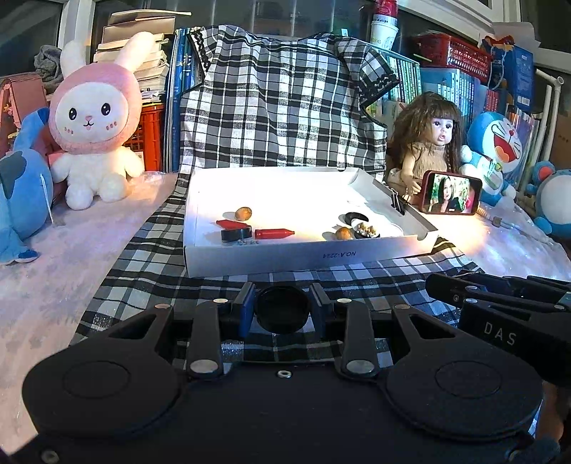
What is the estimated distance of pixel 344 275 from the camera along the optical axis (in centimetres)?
26.2

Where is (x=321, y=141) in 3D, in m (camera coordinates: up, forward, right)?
(0.154, 0.478, 0.070)

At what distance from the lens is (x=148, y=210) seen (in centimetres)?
34.6

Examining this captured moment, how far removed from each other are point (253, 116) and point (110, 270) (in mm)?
334

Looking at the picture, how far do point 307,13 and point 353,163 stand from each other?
53.1 centimetres

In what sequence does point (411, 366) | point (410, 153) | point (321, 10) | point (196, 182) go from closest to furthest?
point (411, 366) → point (196, 182) → point (410, 153) → point (321, 10)

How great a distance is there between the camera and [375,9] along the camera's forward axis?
0.51 meters

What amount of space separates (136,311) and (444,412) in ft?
0.73

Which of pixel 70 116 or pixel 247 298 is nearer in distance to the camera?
pixel 247 298

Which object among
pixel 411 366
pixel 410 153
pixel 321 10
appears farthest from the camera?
pixel 321 10

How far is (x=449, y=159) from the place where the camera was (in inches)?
18.92

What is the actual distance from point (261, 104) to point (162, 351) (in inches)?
17.36

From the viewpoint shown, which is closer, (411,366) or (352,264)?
(411,366)

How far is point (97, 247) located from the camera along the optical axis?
0.26 meters

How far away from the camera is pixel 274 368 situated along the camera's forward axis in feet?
0.20

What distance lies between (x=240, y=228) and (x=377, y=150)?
0.34m

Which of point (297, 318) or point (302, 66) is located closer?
point (297, 318)

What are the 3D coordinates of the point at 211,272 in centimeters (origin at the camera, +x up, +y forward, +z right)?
(-4.4, 23.8, -6.7)

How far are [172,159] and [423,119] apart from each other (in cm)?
49.4

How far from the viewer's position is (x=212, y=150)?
1.418ft

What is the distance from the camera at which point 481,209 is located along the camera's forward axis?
0.46 metres

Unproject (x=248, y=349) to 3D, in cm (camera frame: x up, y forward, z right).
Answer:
(-9.1, 17.9, -2.5)

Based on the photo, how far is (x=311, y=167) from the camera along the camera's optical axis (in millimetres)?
458
